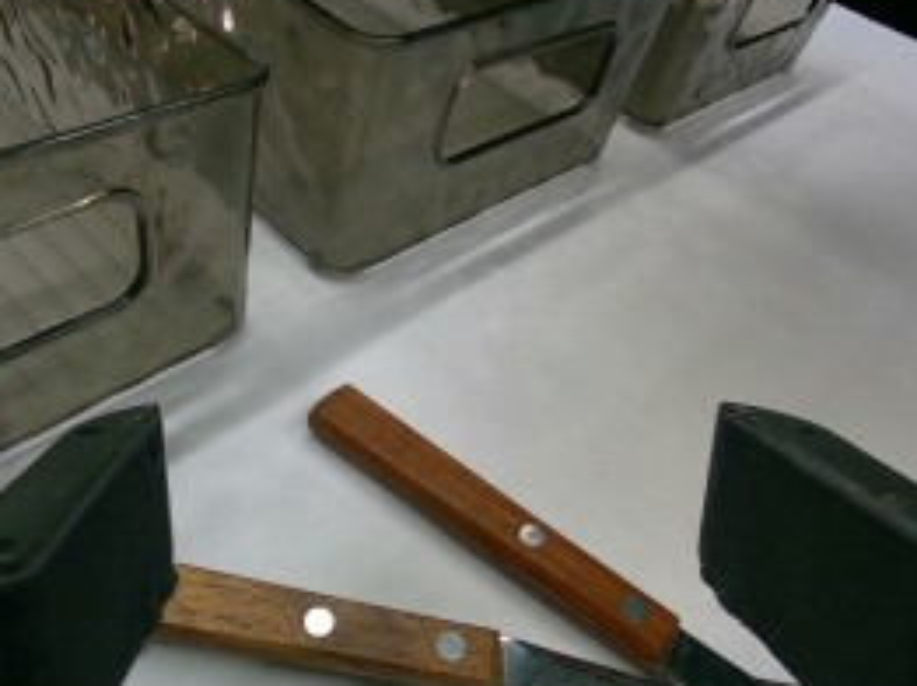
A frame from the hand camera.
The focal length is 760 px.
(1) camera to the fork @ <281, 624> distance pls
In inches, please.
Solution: The fork @ <281, 624> is at a depth of 6.0 inches.
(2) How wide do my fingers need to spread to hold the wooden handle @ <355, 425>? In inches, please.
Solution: The width across the wooden handle @ <355, 425> works out to 0.5 inches.
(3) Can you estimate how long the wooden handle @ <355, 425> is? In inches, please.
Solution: In the real world, the longest dimension of the wooden handle @ <355, 425> is about 3.8 inches.
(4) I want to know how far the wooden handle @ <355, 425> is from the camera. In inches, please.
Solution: The distance between the lens and the wooden handle @ <355, 425> is 7.5 inches.
